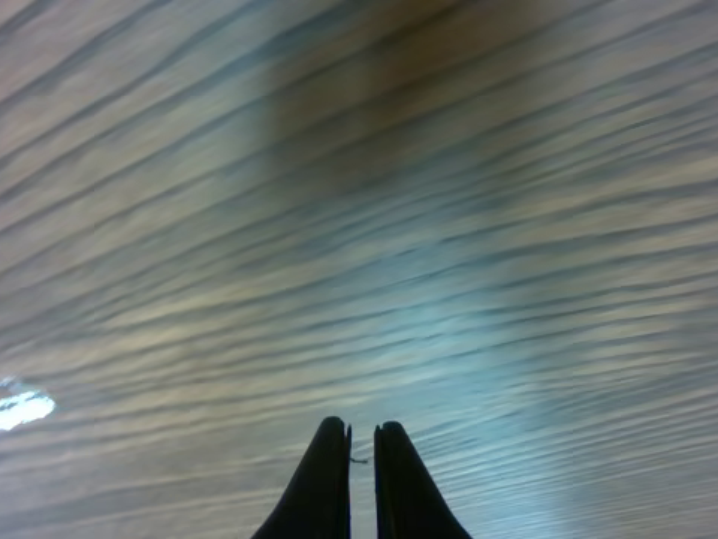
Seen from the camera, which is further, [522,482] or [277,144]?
[522,482]

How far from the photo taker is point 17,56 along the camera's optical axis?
0.358 ft

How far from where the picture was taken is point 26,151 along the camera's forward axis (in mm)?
121

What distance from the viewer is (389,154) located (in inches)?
4.49

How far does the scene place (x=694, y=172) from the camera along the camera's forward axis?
110 mm

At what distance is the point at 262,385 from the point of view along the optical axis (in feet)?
0.52

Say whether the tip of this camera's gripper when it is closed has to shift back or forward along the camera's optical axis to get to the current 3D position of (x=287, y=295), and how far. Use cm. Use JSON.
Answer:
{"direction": "forward", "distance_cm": 4.3}

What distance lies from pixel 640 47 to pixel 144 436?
18.8 cm

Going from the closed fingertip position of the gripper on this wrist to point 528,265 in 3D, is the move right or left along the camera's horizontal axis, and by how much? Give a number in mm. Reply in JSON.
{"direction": "right", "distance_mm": 41}

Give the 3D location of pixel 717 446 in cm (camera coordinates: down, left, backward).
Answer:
(5.9, -12.0, -15.7)

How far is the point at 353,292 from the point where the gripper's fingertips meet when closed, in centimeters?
5.0

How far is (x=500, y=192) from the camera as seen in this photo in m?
0.12

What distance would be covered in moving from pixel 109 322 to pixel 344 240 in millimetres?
78

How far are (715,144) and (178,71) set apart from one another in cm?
12.2

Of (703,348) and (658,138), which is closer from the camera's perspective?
(658,138)

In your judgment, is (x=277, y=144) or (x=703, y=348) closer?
(x=277, y=144)

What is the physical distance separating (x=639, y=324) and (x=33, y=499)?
23.7cm

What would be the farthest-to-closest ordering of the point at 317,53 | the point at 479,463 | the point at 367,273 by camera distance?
the point at 479,463 → the point at 367,273 → the point at 317,53

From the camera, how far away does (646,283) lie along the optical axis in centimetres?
12.6

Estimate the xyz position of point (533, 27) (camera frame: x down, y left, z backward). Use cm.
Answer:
(-4.9, -3.6, -9.7)

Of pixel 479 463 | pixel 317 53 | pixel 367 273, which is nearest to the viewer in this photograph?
pixel 317 53

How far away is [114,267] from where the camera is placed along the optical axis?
0.451 ft

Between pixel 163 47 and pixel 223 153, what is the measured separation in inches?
1.00

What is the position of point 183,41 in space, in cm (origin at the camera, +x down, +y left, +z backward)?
(-4.9, 3.8, -10.5)

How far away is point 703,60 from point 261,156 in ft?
0.32

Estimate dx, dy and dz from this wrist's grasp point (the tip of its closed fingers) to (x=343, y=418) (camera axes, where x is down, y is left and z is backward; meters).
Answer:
(0.015, 0.008, -0.068)

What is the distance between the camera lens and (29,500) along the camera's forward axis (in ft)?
0.67
